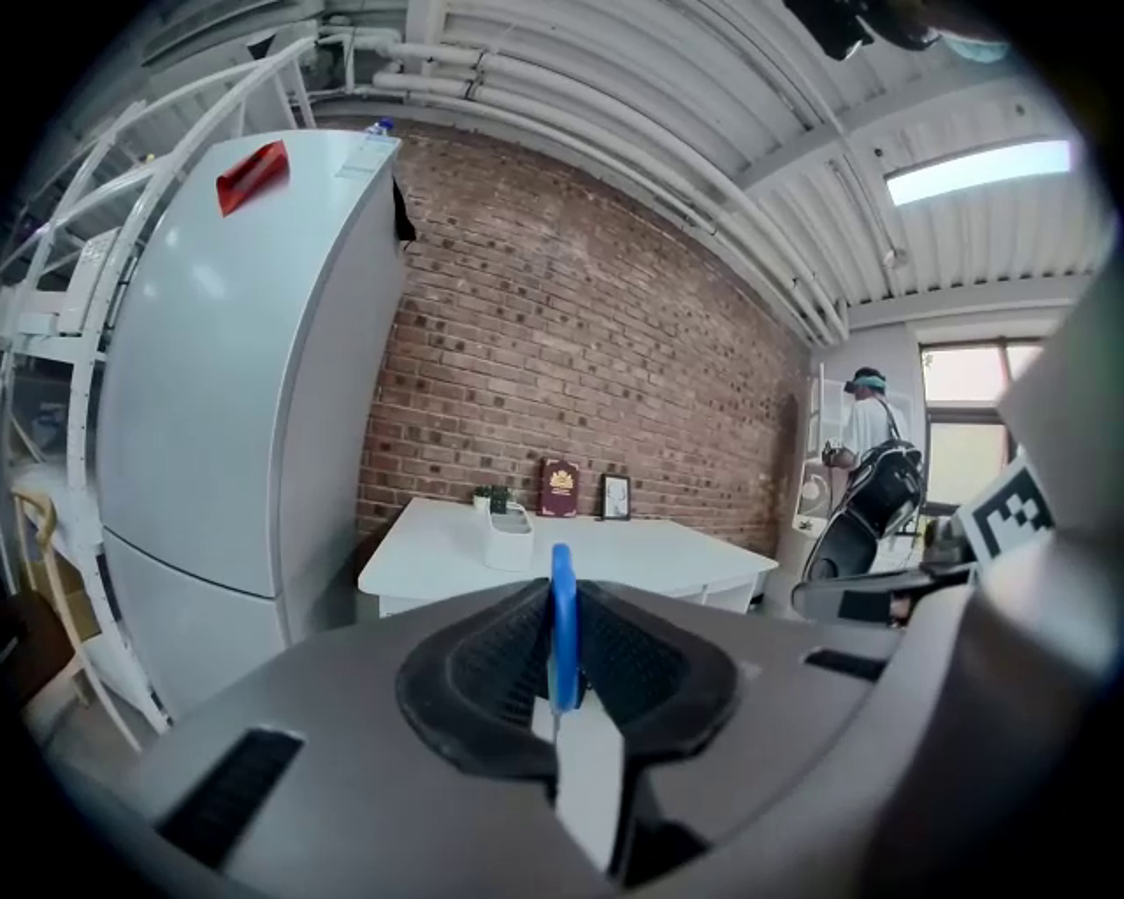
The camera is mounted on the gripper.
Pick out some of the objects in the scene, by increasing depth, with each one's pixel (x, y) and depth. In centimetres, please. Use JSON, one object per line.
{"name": "white container", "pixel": [510, 534], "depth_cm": 51.6}
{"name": "small potted plant", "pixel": [482, 497], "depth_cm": 92.7}
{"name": "dark red book", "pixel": [559, 478], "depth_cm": 104.8}
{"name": "black picture frame", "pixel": [613, 508], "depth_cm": 117.0}

